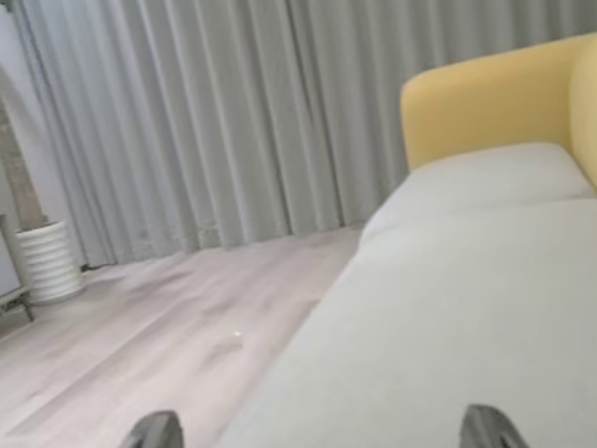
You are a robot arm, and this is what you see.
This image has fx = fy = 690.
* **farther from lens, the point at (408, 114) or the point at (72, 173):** the point at (72, 173)
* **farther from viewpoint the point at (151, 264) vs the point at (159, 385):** the point at (151, 264)
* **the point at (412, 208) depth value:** 1.82 metres
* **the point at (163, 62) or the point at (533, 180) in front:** the point at (533, 180)
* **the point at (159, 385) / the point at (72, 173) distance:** 2.53 metres
